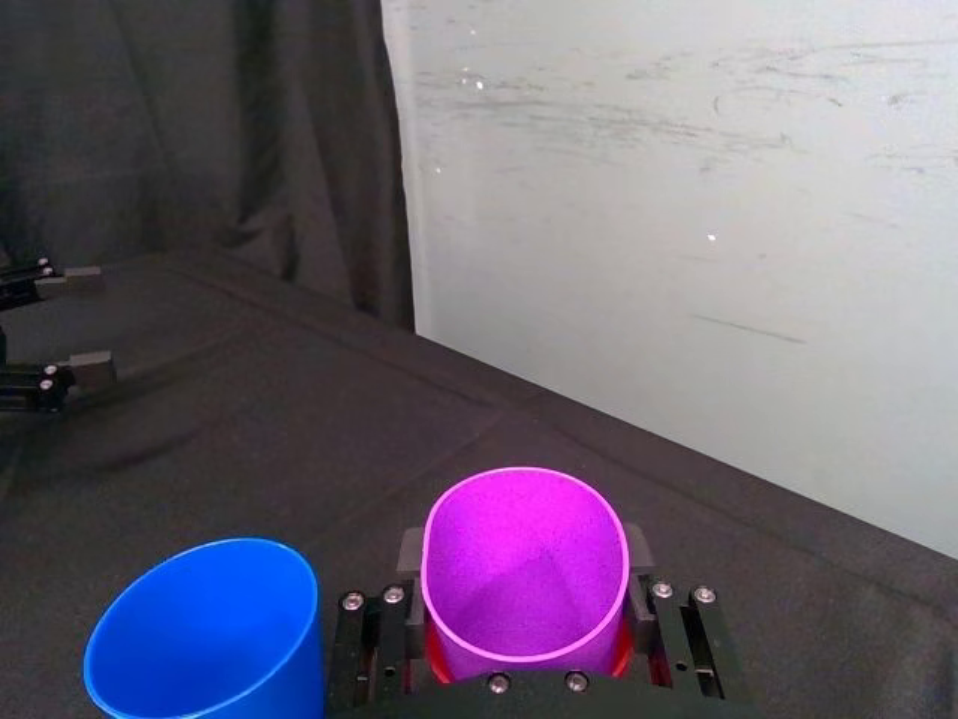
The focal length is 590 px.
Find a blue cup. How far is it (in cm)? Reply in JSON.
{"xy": [211, 635], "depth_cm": 20.9}
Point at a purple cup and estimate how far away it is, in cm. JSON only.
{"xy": [524, 545], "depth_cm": 18.8}
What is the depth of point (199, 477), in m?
0.359
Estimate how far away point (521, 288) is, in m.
0.806
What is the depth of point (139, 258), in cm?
73.6
